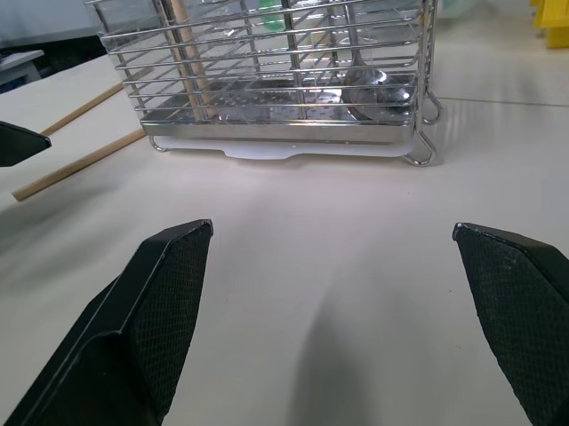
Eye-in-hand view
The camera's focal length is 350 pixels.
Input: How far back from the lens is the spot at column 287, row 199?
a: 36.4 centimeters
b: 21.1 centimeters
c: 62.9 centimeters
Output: b
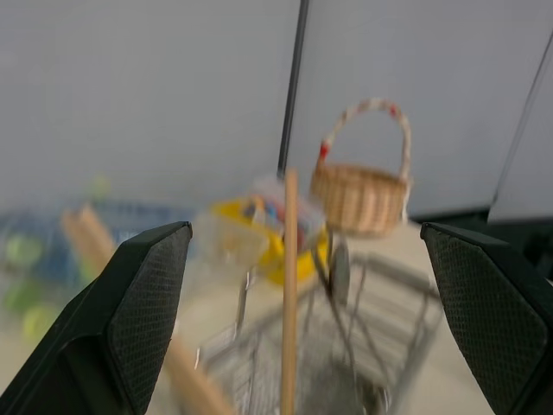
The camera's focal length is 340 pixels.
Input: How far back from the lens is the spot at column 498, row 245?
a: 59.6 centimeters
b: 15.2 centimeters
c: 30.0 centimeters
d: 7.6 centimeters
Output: d
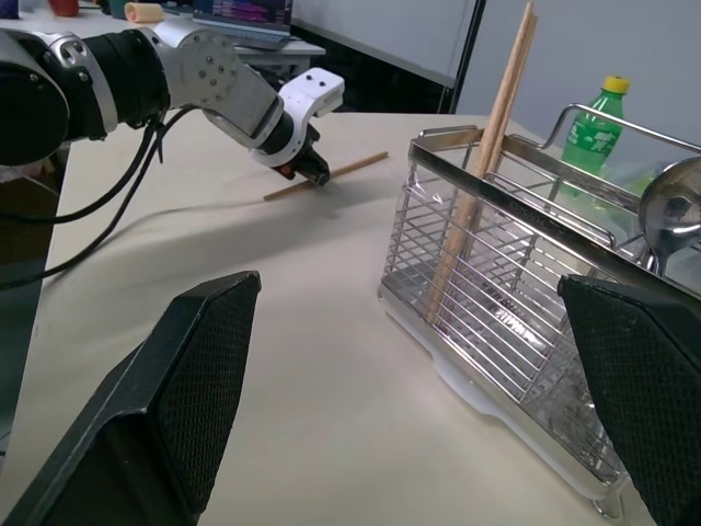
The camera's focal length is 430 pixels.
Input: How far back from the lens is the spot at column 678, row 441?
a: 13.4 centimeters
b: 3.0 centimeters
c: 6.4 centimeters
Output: c
